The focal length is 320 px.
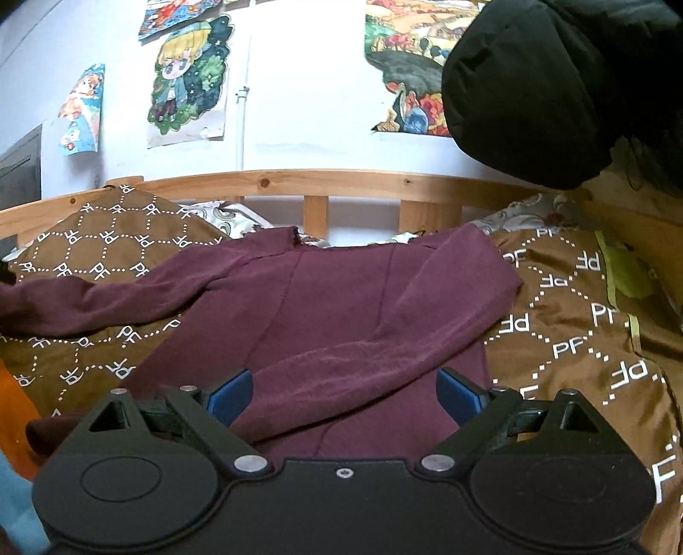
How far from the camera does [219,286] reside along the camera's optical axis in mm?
409

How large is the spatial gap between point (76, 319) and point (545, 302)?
561 millimetres

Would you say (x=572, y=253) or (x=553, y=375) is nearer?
(x=553, y=375)

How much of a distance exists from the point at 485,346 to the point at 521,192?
40.2 cm

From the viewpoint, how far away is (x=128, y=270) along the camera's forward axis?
16.40 inches

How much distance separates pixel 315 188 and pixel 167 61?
586 mm

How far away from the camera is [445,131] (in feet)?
1.872

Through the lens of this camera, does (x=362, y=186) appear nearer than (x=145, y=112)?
Yes

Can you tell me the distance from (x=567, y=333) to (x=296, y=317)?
0.940 ft

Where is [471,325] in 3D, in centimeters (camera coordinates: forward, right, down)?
(27.7, 11.6, 2.8)

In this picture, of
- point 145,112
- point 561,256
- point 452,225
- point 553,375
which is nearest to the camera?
point 553,375

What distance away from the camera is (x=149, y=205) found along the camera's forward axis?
0.508 metres

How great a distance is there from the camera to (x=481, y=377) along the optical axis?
235mm

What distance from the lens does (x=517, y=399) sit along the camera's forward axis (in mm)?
81

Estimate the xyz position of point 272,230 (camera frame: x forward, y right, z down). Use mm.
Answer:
(520, -123, -108)

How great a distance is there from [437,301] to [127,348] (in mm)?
355

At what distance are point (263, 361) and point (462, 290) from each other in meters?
0.214

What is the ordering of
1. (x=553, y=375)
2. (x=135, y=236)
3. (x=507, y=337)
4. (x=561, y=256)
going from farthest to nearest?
(x=135, y=236), (x=561, y=256), (x=507, y=337), (x=553, y=375)

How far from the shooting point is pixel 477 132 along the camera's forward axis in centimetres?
32.6

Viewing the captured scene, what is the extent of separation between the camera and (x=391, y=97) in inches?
22.19

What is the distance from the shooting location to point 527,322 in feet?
0.928

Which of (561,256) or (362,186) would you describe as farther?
(362,186)

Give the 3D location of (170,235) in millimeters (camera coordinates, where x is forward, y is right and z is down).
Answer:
(503, -314, -106)
